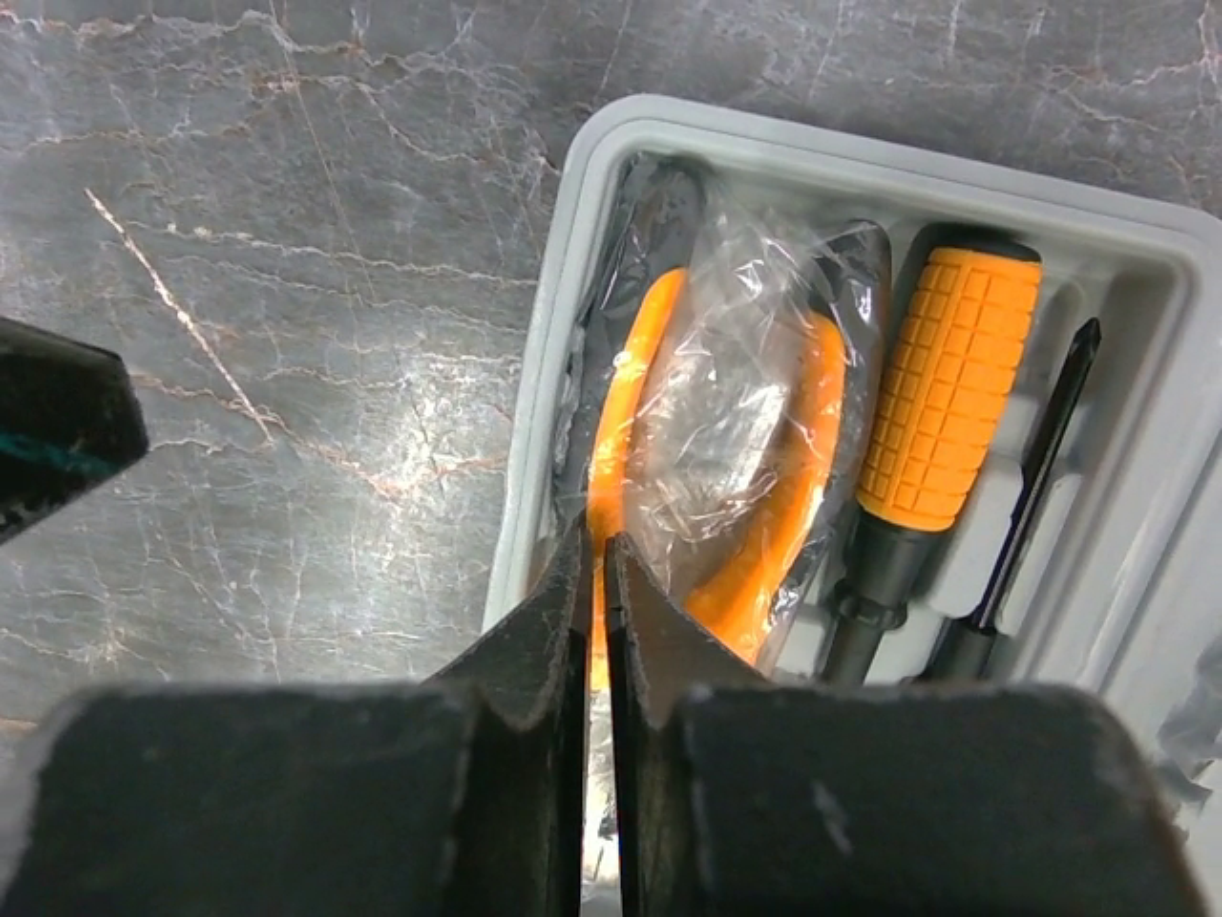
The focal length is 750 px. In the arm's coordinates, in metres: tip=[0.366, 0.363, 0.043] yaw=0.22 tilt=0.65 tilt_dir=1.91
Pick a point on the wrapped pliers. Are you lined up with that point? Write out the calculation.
Wrapped pliers: pixel (736, 440)
Where the gripper would land if lowered straight down: (608, 508)
Error right in the image ≈ 0.027 m
Error up in the image ≈ 0.022 m
Image right, in the arm's axes = (cos(yaw), sin(yaw)) = (cos(0.22), sin(0.22)) = (0.976, 0.218)
Image up, in the arm's axes = (-sin(yaw), cos(yaw)) = (-0.218, 0.976)
Move = error right × image right + error up × image up = 0.027 × (0.976, 0.218) + 0.022 × (-0.218, 0.976) = (0.022, 0.027) m
Goal = tip + move = (0.366, 0.363) + (0.022, 0.027) = (0.388, 0.390) m
Distance to move = √(0.022² + 0.027²) = 0.035 m
Lined up (within 0.02 m)? 0.035 ≥ 0.02, so no
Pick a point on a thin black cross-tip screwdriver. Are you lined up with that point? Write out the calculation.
Thin black cross-tip screwdriver: pixel (1037, 472)
Where the gripper would land if lowered straight down: (608, 508)
Error right in the image ≈ 0.087 m
Error up in the image ≈ 0.014 m
Image right, in the arm's axes = (cos(yaw), sin(yaw)) = (cos(0.22), sin(0.22)) = (0.976, 0.218)
Image up, in the arm's axes = (-sin(yaw), cos(yaw)) = (-0.218, 0.976)
Move = error right × image right + error up × image up = 0.087 × (0.976, 0.218) + 0.014 × (-0.218, 0.976) = (0.082, 0.033) m
Goal = tip + move = (0.366, 0.363) + (0.082, 0.033) = (0.448, 0.396) m
Distance to move = √(0.082² + 0.033²) = 0.088 m
Lined up (within 0.02 m)? 0.088 ≥ 0.02, so no
